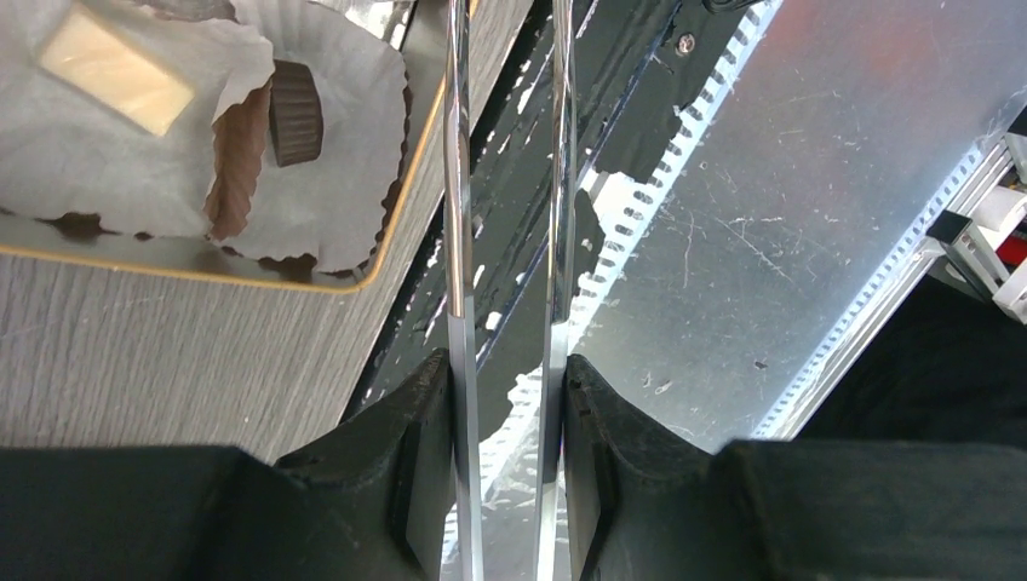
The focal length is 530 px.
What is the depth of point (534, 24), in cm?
22.6
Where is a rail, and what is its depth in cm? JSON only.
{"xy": [833, 354], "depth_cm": 57.4}
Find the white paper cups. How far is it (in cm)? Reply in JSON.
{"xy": [365, 121], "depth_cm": 19.4}
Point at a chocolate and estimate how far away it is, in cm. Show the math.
Location: (293, 115)
Endpoints: (296, 63), (296, 164)
Size in the image = 164 - 63 = 101 px
True size ~ 3.3 cm
Depth = focal length * true size / size in the image = 530 * 3.3 / 101 = 17.3 cm
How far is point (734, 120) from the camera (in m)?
0.310
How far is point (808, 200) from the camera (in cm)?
39.2
